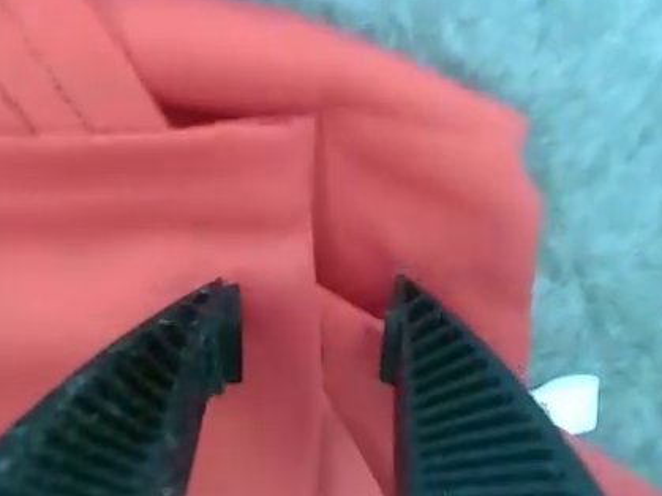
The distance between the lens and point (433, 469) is 0.090m.
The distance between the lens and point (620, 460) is 0.173m.
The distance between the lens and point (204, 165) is 0.128m.
